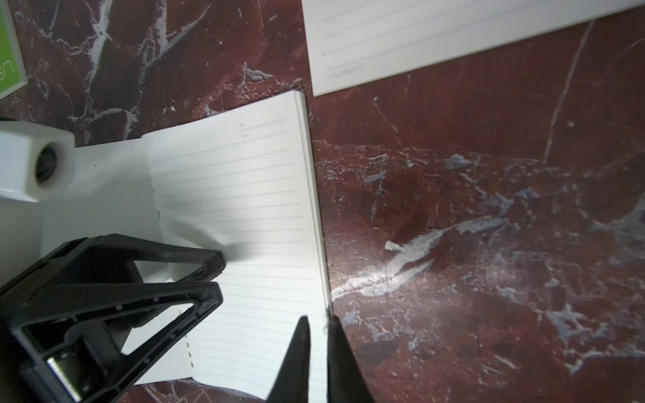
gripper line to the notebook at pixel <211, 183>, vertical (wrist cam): Up by 2 cm.
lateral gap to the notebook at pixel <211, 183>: Left by 8 cm.
